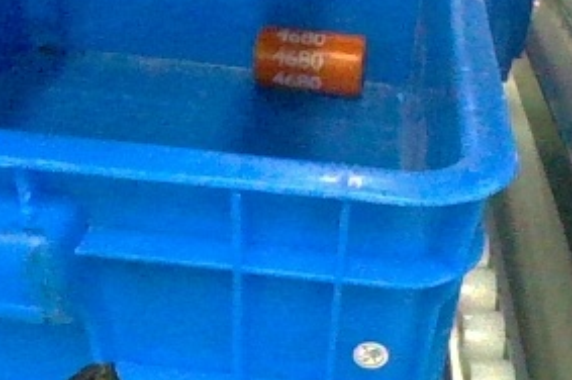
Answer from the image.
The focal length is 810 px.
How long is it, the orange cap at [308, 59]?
Estimated 8.0cm.
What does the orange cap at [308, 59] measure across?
It's about 4.5cm across.
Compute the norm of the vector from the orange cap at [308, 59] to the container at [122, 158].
~39.5cm
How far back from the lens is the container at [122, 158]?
Around 19.1cm.
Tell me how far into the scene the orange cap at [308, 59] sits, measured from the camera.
Approximately 57.4cm.
